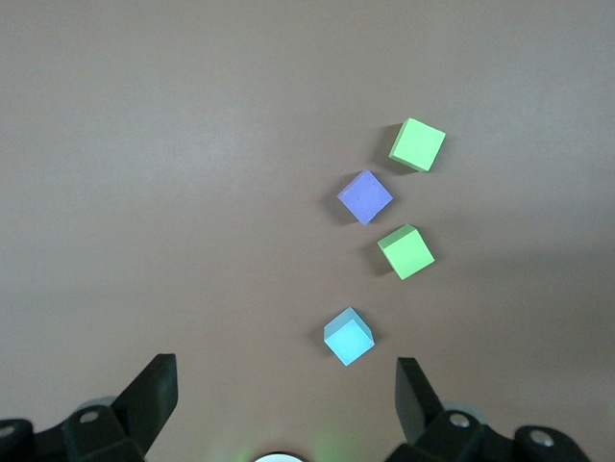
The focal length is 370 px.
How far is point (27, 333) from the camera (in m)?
0.688
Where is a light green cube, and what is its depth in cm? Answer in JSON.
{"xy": [408, 255], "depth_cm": 58.6}
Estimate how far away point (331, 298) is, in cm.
66.3
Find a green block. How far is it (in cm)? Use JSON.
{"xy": [417, 144], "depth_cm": 56.0}
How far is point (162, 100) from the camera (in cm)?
61.5
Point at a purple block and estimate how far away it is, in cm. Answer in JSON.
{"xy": [363, 196], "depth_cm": 57.5}
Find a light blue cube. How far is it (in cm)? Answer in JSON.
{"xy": [349, 337], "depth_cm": 61.4}
